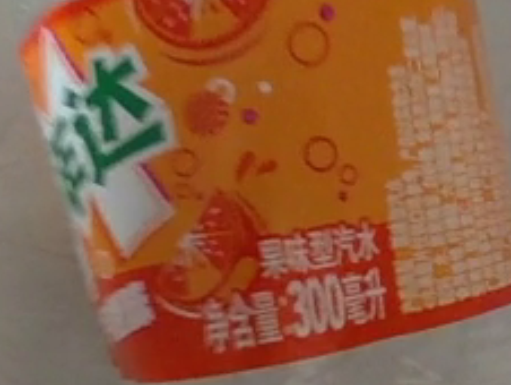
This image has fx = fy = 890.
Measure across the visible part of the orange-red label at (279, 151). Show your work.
True size ≈ 4.8 cm
Opposite edges: (67, 201), (492, 103)
Size in pixels = √((492 − 67)² + (201 − 103)²) = 436 px
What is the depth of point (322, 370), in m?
0.09
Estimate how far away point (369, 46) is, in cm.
8.8
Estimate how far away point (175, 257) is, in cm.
8.9
